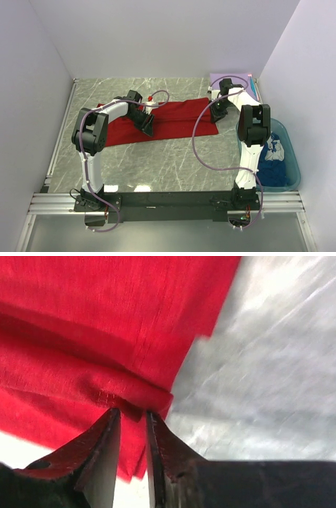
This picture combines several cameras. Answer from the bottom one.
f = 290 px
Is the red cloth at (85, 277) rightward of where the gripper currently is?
no

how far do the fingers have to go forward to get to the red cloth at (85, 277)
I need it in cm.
I'd say 2.9 cm.

